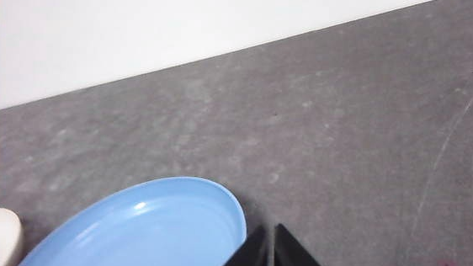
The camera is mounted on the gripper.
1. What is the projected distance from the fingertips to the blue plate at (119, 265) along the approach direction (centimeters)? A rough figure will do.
Roughly 15 centimeters
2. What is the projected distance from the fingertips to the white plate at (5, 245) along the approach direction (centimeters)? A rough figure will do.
Roughly 21 centimeters
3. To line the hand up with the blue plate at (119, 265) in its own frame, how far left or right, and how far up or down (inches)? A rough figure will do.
5 inches to the left, 5 inches down
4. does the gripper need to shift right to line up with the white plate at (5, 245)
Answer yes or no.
No
